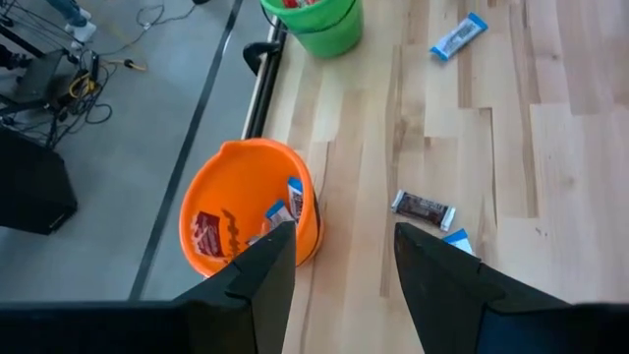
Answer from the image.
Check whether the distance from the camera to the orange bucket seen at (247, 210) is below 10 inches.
nope
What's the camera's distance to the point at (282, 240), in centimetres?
8.8 centimetres
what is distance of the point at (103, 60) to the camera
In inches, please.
102.6 inches
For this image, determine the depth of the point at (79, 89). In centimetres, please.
249.4 centimetres
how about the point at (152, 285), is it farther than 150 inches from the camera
nope
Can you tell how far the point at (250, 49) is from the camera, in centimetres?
61.2 centimetres
